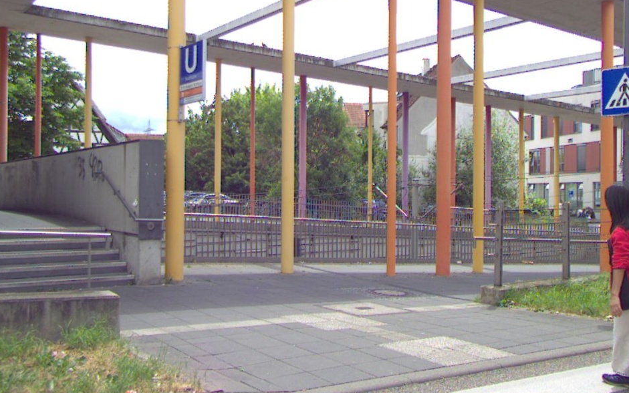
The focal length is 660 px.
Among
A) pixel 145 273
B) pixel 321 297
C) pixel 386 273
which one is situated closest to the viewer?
pixel 321 297

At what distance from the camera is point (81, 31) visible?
2094 centimetres

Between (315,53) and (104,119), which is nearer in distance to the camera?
(315,53)

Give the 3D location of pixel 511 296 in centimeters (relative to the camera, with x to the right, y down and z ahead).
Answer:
(266, 130, 915)

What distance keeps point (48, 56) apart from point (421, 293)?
1029 inches

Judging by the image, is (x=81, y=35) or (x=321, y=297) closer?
(x=321, y=297)

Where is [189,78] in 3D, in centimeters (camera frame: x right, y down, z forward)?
(-177, -159, 915)

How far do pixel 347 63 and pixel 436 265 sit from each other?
1403 cm

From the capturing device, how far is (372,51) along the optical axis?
23.4 meters

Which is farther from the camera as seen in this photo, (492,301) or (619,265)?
(492,301)

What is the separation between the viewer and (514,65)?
2539cm

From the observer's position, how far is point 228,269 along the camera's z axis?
11024mm

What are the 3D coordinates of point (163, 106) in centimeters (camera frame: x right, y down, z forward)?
(-224, -128, 959)

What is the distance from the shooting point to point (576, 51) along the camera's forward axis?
23.5 m

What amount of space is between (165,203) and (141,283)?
51.3 inches

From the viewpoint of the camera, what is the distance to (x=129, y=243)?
9.23 m

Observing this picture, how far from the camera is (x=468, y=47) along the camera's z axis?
14502 mm

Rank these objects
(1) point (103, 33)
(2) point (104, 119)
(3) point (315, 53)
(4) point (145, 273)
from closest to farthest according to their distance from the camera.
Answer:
(4) point (145, 273)
(1) point (103, 33)
(3) point (315, 53)
(2) point (104, 119)

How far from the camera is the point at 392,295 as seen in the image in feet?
29.6

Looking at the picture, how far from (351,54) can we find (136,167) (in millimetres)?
16599

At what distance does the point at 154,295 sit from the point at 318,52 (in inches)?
707

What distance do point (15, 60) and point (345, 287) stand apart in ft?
82.6

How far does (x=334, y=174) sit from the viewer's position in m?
35.1
